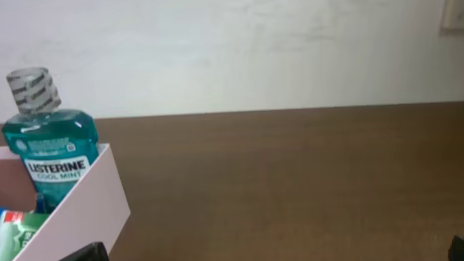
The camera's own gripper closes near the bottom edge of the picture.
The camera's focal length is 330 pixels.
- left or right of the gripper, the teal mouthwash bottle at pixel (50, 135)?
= left
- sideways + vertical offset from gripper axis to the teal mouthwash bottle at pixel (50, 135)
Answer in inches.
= left: 7.5 / down: 1.7
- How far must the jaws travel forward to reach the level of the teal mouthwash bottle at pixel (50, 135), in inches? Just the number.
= 7.4
